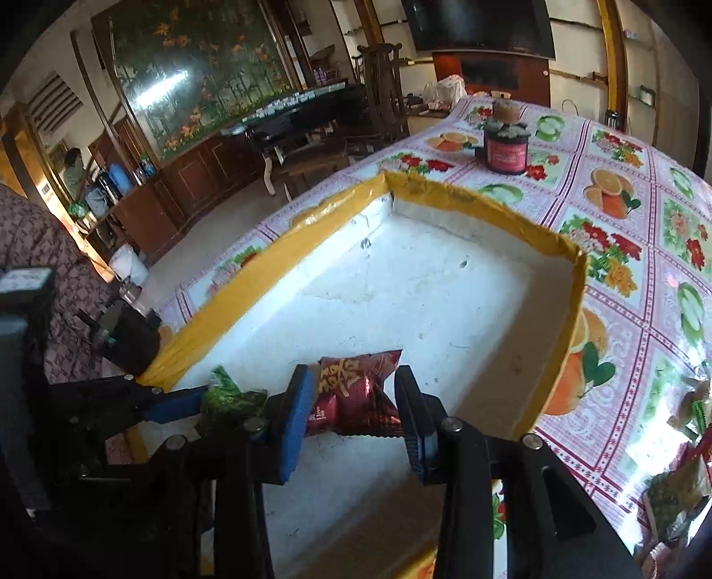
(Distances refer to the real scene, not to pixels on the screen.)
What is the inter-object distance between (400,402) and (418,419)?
0.065ft

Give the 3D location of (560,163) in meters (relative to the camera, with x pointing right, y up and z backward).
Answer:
(0.276, 0.183, -0.252)

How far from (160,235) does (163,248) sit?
13.2cm

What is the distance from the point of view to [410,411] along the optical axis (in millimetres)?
89

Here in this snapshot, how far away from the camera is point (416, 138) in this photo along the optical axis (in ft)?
1.262

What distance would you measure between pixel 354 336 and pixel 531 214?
211 millimetres

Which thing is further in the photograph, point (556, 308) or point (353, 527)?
point (556, 308)

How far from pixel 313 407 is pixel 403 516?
0.075 m

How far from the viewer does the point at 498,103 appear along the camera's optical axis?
0.214m

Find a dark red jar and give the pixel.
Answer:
(505,147)

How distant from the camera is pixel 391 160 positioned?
341mm

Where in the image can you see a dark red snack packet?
[356,388]

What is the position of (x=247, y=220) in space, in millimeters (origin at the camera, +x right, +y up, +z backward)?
(-843, 645, -2021)

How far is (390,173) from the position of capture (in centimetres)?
22.3

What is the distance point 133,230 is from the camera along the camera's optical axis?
192.2 cm

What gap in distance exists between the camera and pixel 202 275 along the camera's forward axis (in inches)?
10.82

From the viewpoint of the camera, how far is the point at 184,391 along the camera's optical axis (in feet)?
0.476

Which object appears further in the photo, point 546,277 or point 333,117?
point 333,117

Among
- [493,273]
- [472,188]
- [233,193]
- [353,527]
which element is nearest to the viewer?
[353,527]
